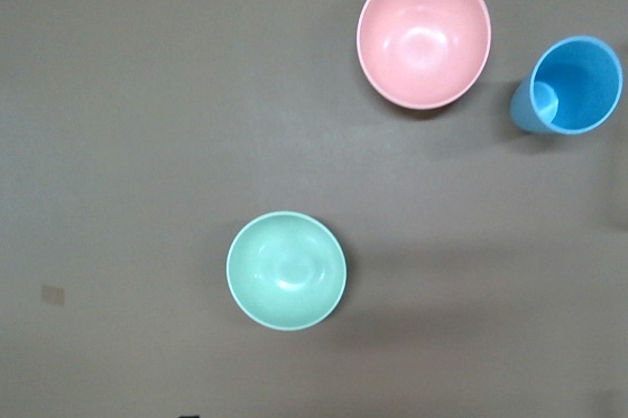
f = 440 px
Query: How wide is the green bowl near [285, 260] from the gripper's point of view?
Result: Roughly 13.7 cm.
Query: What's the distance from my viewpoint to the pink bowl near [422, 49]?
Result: Looks like 47.4 cm.
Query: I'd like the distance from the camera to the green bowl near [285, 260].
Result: Around 53.5 cm.
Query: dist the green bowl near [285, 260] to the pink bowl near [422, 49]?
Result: Best guess: 28.7 cm.
